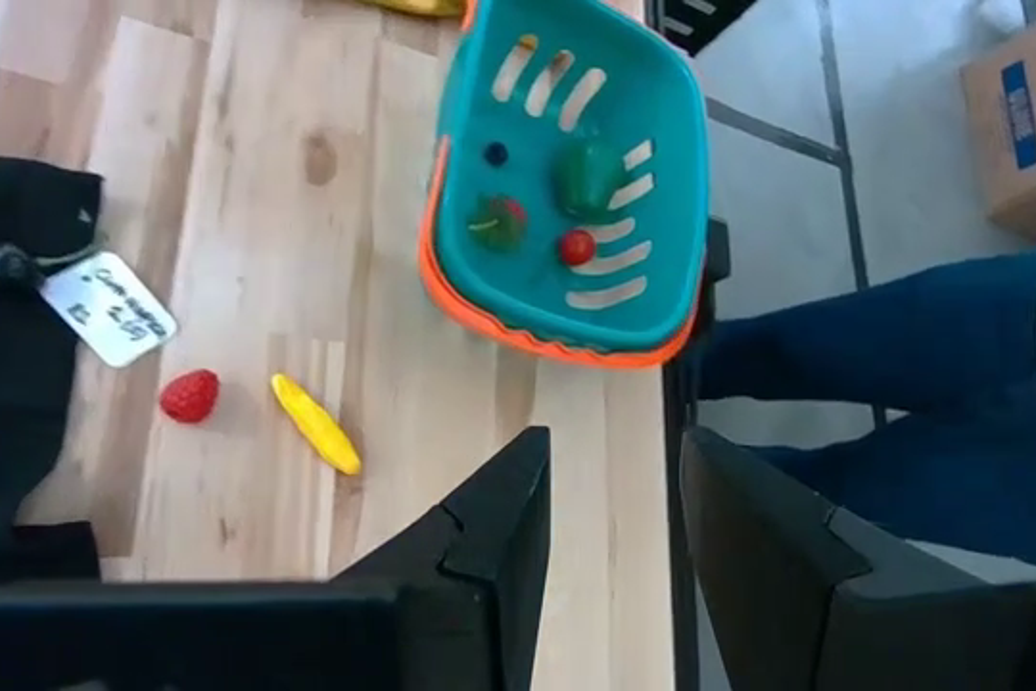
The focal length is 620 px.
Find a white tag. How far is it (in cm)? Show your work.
Location: (98, 296)
Opposite edges: (81, 336), (138, 279)
Span in the image = sqrt((138 - 81)^2 + (336 - 279)^2) = 81 px
Real span: about 3.7 cm
Distance = focal length * real span / span in the image = 620 * 3.7 / 81 = 28.3 cm
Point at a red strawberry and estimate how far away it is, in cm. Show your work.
Location: (188, 394)
Opposite edges: (188, 373), (188, 423)
Span in the image = 423 - 373 = 50 px
Real span: about 2.4 cm
Distance = focal length * real span / span in the image = 620 * 2.4 / 50 = 29.8 cm
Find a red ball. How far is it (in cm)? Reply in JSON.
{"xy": [576, 242], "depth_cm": 43.0}
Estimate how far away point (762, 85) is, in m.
2.054
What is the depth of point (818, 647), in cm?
6.2
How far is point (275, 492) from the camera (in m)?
0.324
